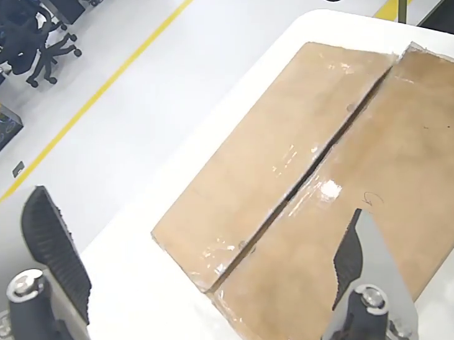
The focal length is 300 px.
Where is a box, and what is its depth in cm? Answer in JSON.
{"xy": [428, 142], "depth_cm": 24.3}
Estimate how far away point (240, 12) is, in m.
1.856
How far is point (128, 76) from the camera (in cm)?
213.0
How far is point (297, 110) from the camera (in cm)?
32.2
